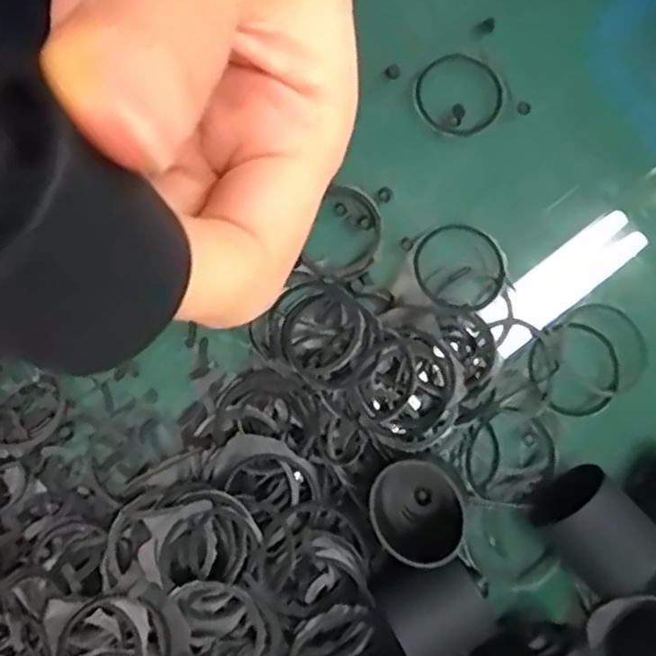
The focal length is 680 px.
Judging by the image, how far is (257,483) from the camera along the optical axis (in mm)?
244

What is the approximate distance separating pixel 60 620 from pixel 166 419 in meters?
0.07

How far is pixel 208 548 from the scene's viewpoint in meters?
0.24

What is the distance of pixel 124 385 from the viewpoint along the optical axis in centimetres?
24.8

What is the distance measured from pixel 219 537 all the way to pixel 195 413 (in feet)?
0.14

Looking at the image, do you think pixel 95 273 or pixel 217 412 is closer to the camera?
pixel 95 273

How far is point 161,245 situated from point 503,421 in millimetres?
196

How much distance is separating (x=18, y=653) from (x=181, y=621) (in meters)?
0.06

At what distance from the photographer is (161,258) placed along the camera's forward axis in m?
0.09

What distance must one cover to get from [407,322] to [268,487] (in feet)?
0.25

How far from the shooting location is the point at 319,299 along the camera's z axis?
25.6 centimetres

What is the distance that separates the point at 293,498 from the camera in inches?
9.43

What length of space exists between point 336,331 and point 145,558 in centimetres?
10.0

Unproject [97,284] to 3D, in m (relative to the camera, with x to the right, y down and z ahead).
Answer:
(-0.029, -0.006, 0.083)

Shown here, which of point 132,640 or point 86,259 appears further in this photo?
point 132,640

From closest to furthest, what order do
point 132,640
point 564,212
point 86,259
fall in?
point 86,259 → point 132,640 → point 564,212

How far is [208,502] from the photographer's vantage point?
23.3cm

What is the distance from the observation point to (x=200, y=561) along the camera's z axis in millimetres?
236

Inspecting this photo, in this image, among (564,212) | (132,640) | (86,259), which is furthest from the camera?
(564,212)

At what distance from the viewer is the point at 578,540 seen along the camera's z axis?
0.774ft

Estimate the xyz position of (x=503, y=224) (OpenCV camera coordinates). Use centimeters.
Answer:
(6.5, -4.1, 26.0)

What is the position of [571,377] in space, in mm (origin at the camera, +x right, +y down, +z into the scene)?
(87, 16, 258)

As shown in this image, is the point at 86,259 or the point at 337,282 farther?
the point at 337,282
